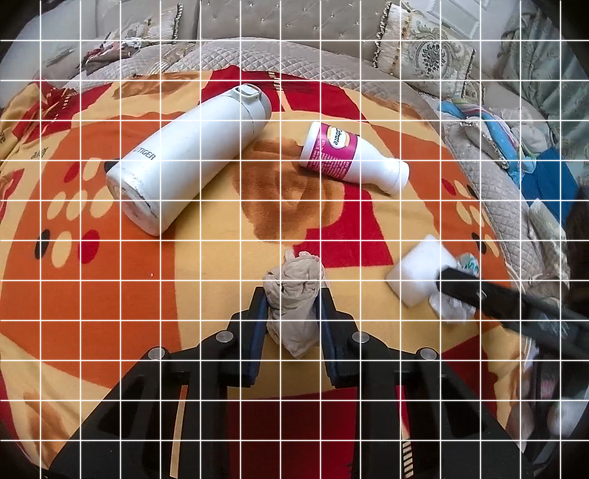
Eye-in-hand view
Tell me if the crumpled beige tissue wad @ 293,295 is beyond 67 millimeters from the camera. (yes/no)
Yes.
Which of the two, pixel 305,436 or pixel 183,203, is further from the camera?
Pixel 183,203.
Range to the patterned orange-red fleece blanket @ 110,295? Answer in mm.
~129 millimeters.
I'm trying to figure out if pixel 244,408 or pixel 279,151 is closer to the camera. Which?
Pixel 244,408.
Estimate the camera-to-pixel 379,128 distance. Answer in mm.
~313 millimeters.
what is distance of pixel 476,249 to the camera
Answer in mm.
~224 millimeters.
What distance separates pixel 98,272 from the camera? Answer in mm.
~133 millimeters.
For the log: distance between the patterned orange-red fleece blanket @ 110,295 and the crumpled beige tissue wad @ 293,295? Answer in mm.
~142 millimeters.
